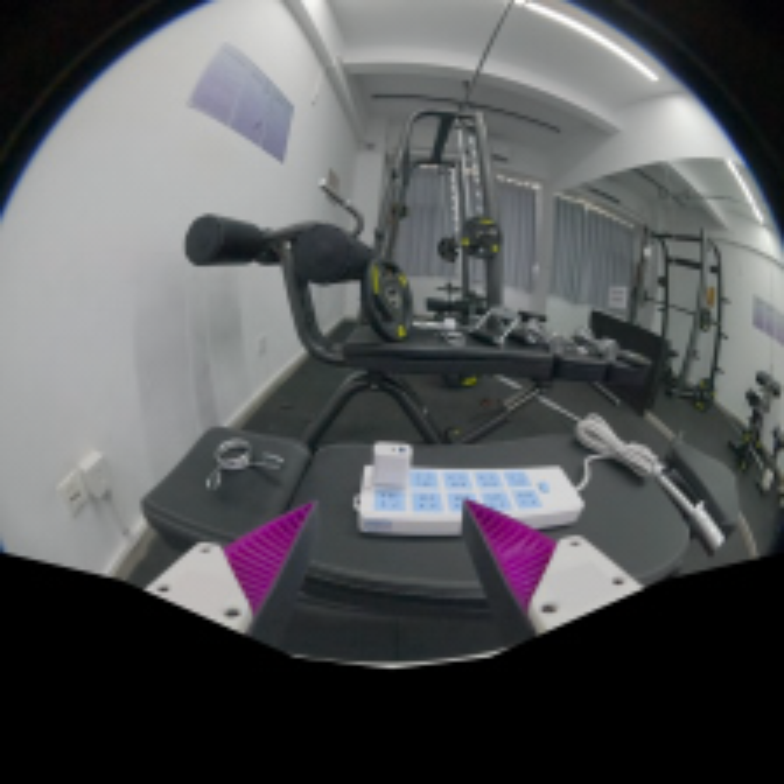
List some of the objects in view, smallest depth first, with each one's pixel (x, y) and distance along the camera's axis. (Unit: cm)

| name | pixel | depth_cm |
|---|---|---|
| black weight bench | [362, 596] | 26.8 |
| white power strip | [432, 502] | 34.8 |
| white charger plug | [390, 456] | 35.3 |
| metal spring clip | [236, 453] | 44.0 |
| black weight bench | [306, 253] | 60.4 |
| black weight plate | [383, 292] | 83.4 |
| black weight plate | [477, 236] | 190.8 |
| black weight plate | [446, 250] | 323.6 |
| grey curtain | [516, 204] | 379.5 |
| grey curtain | [432, 215] | 393.0 |
| grey curtain | [593, 253] | 397.4 |

